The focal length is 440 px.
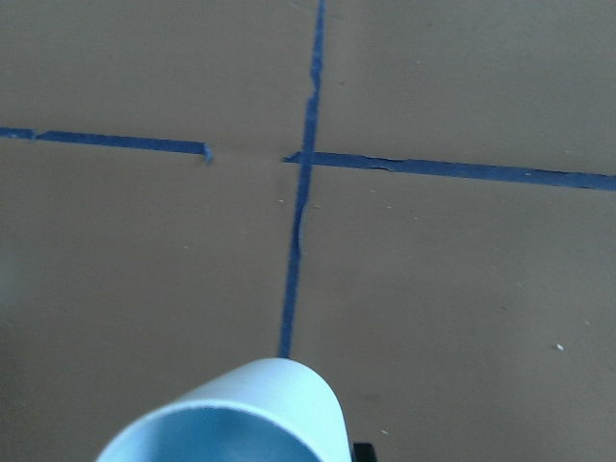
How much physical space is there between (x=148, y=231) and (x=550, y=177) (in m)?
0.313

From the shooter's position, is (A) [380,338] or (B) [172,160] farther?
(B) [172,160]

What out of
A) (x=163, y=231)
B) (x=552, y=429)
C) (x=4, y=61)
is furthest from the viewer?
(x=4, y=61)

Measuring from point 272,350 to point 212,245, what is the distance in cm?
9.8

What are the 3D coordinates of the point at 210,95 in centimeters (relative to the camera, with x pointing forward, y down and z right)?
(36.7, -11.0, -8.2)

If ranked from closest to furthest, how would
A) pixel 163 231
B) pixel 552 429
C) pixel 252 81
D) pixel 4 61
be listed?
pixel 552 429 → pixel 252 81 → pixel 163 231 → pixel 4 61

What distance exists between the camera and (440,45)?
1.037 ft

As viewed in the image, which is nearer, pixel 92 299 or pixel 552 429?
pixel 552 429

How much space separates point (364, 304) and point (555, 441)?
0.154 m

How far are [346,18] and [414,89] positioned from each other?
7.7cm

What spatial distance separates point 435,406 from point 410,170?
0.555ft

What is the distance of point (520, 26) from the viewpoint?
0.301 metres

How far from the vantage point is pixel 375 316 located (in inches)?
12.93

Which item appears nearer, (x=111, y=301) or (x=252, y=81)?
(x=252, y=81)

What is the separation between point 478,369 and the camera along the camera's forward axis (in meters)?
0.308

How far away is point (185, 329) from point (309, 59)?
0.791ft

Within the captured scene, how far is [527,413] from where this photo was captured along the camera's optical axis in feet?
0.982

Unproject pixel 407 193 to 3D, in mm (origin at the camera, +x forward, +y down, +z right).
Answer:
(322, -26, 71)

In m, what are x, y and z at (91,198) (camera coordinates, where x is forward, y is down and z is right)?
(0.400, -0.028, -0.195)

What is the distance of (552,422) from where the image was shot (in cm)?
29.5

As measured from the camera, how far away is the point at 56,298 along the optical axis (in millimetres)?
412

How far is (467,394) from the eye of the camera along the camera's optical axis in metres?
0.310

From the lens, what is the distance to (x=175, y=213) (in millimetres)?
376
